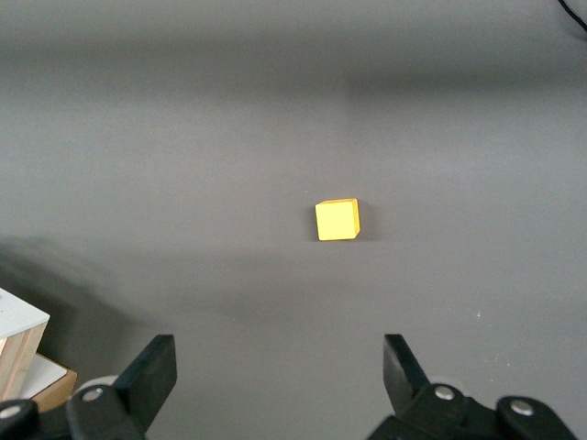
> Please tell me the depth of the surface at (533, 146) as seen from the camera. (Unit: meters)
approximately 0.465 meters
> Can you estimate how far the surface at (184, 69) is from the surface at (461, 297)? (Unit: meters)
approximately 0.530 meters
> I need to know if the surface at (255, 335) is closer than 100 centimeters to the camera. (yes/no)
yes
